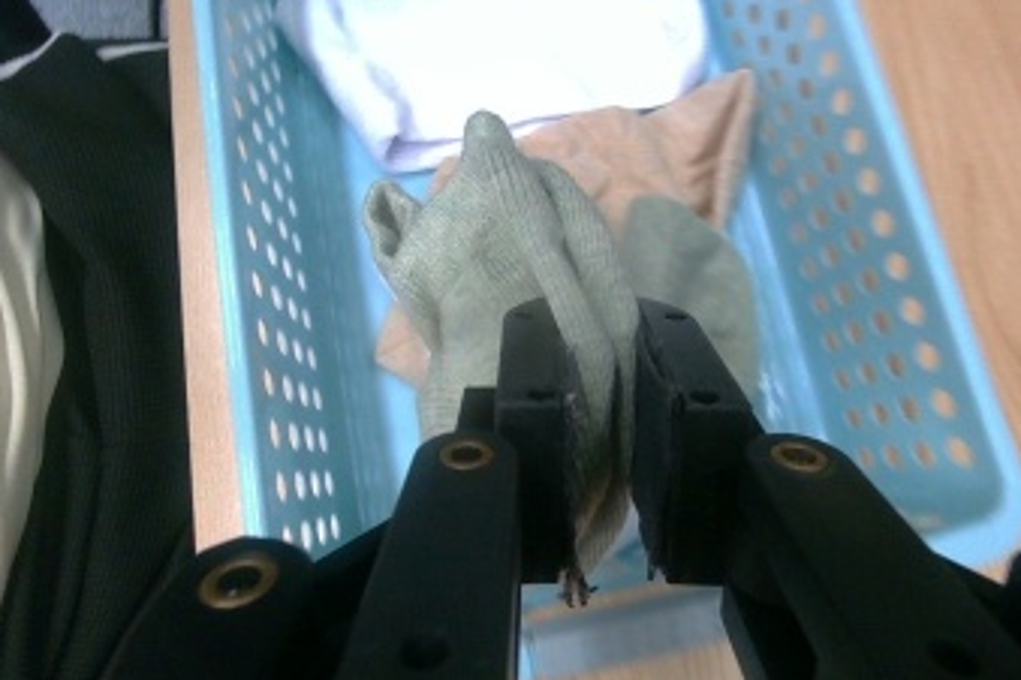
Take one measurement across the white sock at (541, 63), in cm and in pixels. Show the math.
Physical size ≈ 16.6 cm
Opposite edges: (321, 78), (706, 53)
Size in pixels = √((706 - 321)² + (78 - 53)²) = 386 px
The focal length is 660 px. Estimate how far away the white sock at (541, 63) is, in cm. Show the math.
Depth = focal length · physical size / size in pixels = 660 · 16.6 / 386 = 28.4 cm
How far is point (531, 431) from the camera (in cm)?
7.7
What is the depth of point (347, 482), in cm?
24.0
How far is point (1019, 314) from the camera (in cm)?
28.3
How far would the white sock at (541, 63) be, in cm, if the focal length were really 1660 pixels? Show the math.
Depth = focal length · physical size / size in pixels = 1660 · 16.6 / 386 = 71.4 cm
